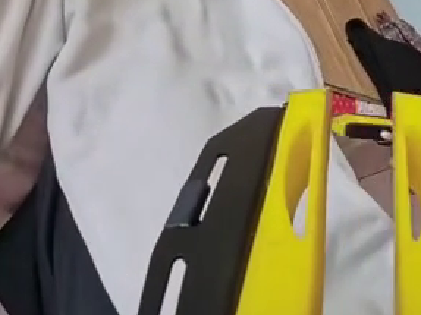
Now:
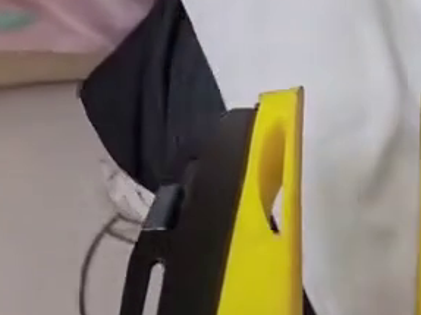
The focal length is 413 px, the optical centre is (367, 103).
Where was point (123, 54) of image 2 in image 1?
[17, 225]
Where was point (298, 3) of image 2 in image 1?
[163, 173]
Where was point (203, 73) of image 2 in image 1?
[86, 245]
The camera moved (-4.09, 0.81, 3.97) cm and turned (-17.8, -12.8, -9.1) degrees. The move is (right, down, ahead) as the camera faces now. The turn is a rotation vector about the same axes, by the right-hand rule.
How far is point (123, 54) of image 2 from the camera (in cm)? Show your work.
Same point in image 1: (17, 225)
Lens distortion: too large to triangulate
Depth by eye ≈ 46.0 cm
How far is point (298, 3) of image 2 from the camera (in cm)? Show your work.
Same point in image 1: (163, 173)
Lens distortion: too large to triangulate
Depth by eye ≈ 30.6 cm
